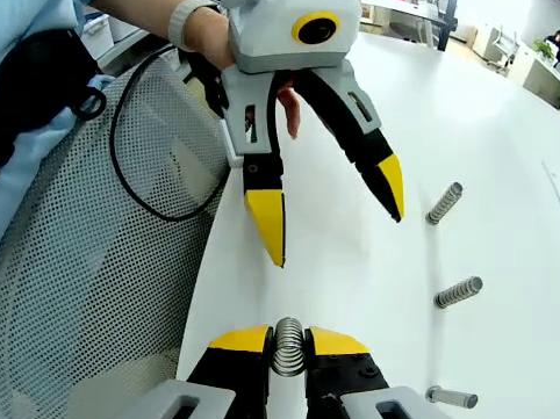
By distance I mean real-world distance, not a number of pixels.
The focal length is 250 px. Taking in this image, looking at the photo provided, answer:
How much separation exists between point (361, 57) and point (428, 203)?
387mm

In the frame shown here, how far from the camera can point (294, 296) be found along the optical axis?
19.9 cm

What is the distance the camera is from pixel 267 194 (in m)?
0.145

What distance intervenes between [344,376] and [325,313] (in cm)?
12.8

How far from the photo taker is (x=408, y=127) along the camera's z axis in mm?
311

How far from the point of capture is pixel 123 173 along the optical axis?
0.625 feet

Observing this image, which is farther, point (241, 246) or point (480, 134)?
point (480, 134)

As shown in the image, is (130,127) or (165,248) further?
(165,248)

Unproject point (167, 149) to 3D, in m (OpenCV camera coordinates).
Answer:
(-0.115, -0.062, 0.230)

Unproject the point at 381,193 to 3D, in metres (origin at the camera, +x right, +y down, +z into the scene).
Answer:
(0.075, -0.012, 0.172)

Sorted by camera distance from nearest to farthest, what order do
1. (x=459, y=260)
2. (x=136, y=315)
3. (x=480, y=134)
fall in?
(x=136, y=315) → (x=459, y=260) → (x=480, y=134)

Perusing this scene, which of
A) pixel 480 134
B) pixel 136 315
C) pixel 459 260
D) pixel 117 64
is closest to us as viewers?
pixel 136 315

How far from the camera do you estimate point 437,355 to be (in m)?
0.157

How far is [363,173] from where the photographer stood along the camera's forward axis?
0.573 feet

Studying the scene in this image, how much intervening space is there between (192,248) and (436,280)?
25.0cm

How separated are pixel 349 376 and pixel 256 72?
6.45 inches

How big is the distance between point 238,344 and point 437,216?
0.735 ft

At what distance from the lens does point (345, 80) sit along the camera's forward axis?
0.155m

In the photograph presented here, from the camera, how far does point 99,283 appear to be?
0.523 feet

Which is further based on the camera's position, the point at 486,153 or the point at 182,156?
the point at 486,153

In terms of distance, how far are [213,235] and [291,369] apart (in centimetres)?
16.6

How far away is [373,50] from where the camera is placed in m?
0.475

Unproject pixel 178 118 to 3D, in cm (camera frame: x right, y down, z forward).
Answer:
(-10.9, -9.7, 23.5)
